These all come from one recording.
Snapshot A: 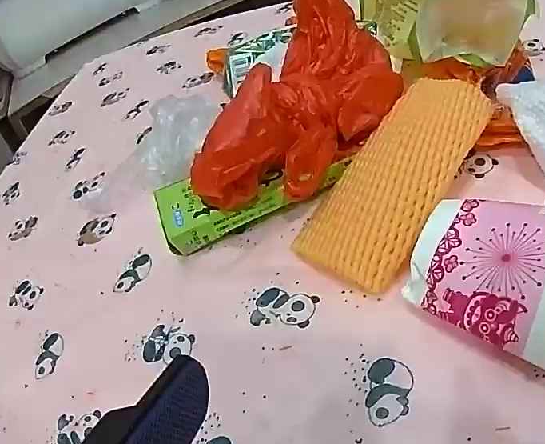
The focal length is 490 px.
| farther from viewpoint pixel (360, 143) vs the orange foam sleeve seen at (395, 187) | pixel (360, 143) |
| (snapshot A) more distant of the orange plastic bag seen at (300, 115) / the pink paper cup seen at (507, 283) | the orange plastic bag |
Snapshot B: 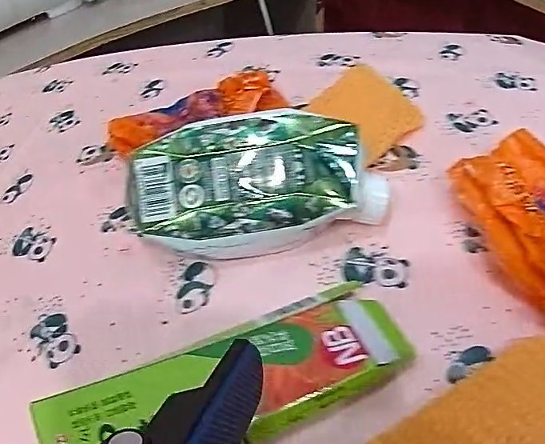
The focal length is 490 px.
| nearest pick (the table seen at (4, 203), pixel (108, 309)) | pixel (108, 309) |
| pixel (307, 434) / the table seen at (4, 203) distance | 0.28 metres |
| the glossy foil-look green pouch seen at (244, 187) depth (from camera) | 0.25 metres |
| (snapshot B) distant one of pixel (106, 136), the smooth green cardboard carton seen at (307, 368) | pixel (106, 136) |
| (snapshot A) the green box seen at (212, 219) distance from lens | 0.30 metres |
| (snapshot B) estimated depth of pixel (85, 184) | 0.34 metres |
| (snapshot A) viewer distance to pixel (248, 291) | 0.27 metres |
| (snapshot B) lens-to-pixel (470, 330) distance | 0.22 metres |
